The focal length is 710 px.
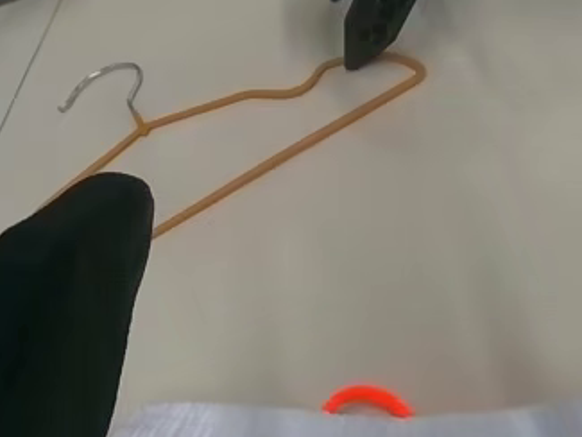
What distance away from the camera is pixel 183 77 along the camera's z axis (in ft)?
1.407

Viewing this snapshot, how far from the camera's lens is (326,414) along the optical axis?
0.782 ft

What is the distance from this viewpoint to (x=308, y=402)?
0.247 metres

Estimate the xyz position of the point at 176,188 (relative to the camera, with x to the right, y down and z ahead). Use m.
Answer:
(-0.057, -0.015, 0.359)

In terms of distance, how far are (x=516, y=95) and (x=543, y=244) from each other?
8.6cm

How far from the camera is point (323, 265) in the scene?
0.288 metres

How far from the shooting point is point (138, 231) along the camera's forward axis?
99mm

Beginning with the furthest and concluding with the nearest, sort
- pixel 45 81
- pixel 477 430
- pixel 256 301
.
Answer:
pixel 45 81 → pixel 256 301 → pixel 477 430

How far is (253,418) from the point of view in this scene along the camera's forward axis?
24.7 cm

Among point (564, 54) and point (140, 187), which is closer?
point (140, 187)

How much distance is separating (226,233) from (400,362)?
0.111 meters

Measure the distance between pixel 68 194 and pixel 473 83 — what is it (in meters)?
0.266

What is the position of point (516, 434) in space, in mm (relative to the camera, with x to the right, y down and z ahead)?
(66, 63, 210)

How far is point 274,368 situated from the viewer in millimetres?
262

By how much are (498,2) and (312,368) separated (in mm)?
221

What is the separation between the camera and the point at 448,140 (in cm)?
30.8

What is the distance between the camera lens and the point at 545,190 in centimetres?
26.9

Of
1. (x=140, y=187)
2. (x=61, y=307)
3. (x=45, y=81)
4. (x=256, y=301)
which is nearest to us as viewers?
(x=61, y=307)

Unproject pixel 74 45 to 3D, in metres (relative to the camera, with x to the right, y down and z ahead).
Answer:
(-0.158, -0.126, 0.517)

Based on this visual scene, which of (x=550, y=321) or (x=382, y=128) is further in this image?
(x=382, y=128)

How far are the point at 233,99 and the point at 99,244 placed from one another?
31.3cm

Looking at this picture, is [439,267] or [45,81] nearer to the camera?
[439,267]
